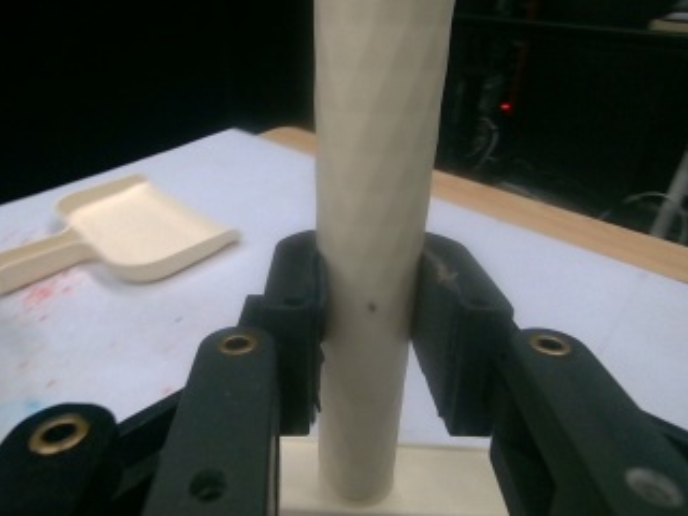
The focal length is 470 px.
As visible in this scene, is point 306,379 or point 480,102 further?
point 480,102

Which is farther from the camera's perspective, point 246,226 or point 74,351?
point 246,226

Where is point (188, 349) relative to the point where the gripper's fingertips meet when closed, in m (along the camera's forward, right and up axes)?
(0.184, -0.105, -0.052)

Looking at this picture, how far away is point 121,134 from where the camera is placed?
1.16 metres

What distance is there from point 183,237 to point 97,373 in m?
0.16

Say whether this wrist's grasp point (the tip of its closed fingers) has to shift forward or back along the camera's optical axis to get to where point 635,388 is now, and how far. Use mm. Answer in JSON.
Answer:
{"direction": "forward", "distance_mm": 163}

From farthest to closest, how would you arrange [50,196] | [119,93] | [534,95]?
[534,95] > [119,93] > [50,196]

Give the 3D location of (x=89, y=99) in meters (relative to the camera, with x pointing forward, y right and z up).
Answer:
(1.061, -0.593, 0.368)

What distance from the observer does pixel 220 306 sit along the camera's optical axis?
1.095 feet

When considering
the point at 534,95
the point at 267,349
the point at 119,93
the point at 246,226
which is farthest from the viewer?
the point at 534,95

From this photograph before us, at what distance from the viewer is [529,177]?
200.5 cm

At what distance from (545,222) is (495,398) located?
42.9cm

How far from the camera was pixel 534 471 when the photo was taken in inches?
2.73

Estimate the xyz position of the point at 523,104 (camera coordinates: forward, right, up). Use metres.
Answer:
(1.927, 0.730, 0.628)

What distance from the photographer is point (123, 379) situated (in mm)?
276

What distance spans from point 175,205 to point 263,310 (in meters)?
0.41

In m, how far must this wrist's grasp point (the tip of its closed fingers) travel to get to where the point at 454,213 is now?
0.35

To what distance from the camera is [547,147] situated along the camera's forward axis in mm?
1893

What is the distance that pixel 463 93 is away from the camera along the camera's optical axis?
1791mm

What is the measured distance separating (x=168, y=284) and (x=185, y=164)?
0.24 m

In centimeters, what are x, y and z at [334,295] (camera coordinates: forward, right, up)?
(9.4, -0.2, -0.8)

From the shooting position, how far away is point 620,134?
5.295 feet

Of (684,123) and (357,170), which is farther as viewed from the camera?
(684,123)

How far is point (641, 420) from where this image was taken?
57 mm

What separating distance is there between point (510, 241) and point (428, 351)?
34.3 cm

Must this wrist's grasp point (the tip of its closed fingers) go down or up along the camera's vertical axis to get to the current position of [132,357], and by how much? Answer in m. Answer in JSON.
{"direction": "down", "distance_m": 0.057}

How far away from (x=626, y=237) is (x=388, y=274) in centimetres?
43.9
